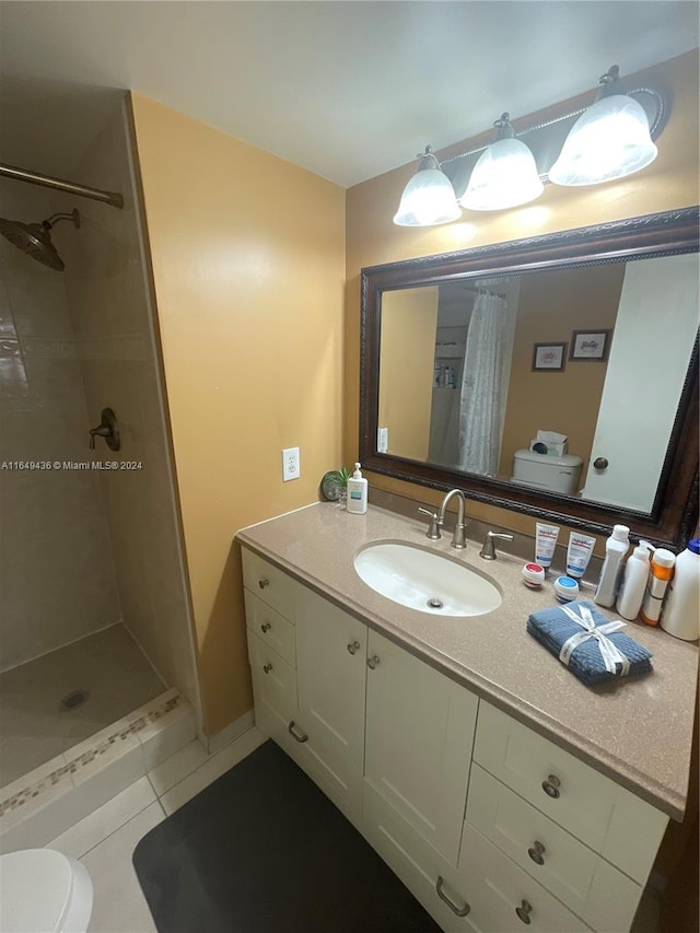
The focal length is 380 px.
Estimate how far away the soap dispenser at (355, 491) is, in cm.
149.6
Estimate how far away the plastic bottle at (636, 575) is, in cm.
89.4
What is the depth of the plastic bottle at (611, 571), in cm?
92.9
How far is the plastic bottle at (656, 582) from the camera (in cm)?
87.3
